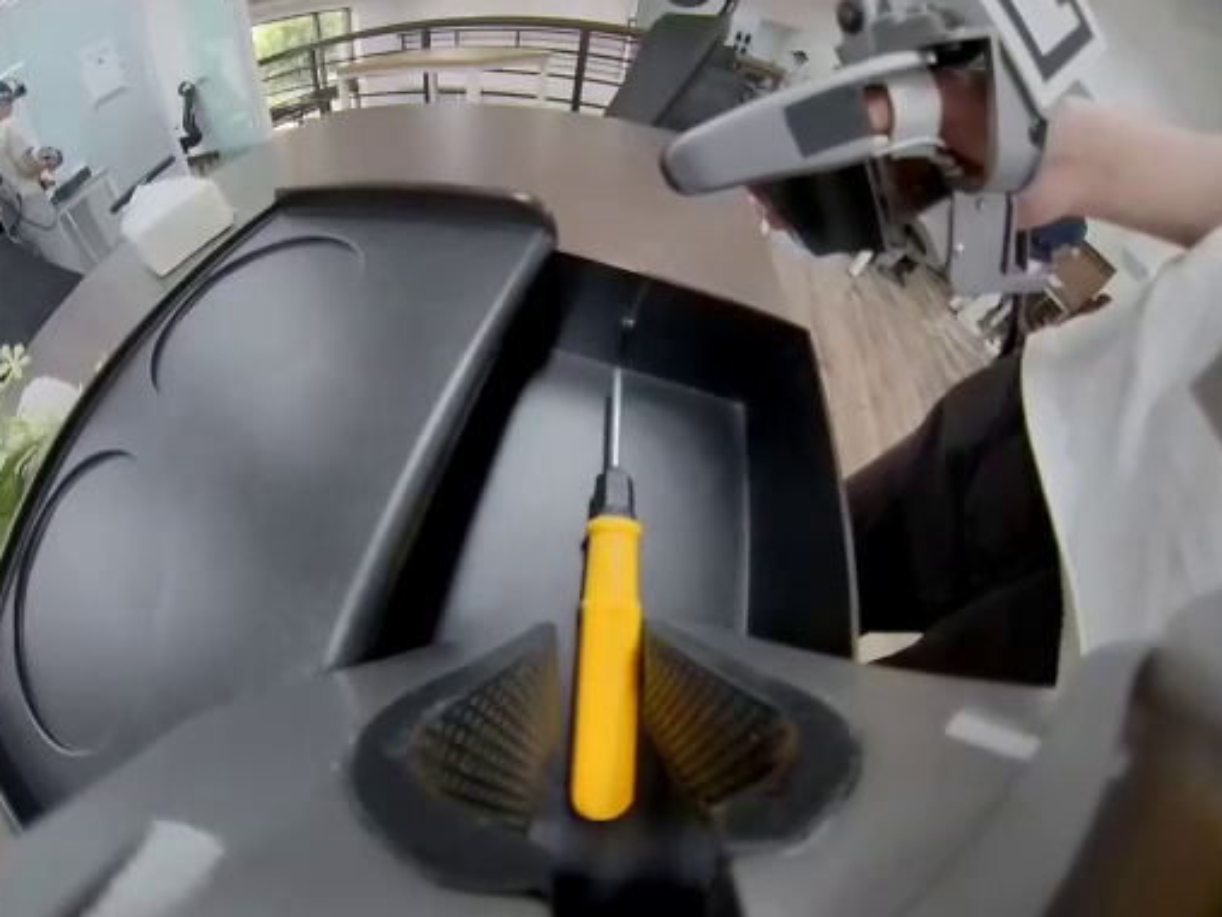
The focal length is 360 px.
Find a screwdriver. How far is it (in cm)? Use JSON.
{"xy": [607, 631], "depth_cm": 11.4}
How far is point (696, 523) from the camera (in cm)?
14.4
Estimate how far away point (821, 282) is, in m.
1.701
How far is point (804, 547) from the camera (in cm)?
11.0
